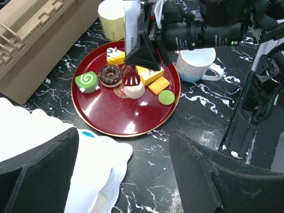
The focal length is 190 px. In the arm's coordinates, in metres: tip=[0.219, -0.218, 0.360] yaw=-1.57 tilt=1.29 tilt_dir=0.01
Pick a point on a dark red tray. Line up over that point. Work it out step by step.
Dark red tray: pixel (114, 117)
Going straight down, the gripper lands at: (127, 172)
Offset right in the image ≈ -0.036 m
Offset up in the image ≈ 0.139 m
Image right, in the arm's axes = (cos(yaw), sin(yaw)) = (cos(-1.57), sin(-1.57)) = (0.001, -1.000)
Image up, in the arm's axes = (-sin(yaw), cos(yaw)) = (1.000, 0.001)
Move = offset right * image right + offset up * image up = -0.036 * (0.001, -1.000) + 0.139 * (1.000, 0.001) = (0.139, 0.036) m
New position = tip + move = (0.219, -0.218) + (0.139, 0.036) = (0.358, -0.182) m
Distance to move = sqrt(0.139^2 + 0.036^2) = 0.144 m
Already lined up (within 0.02 m)? 0.144 >= 0.02, so no
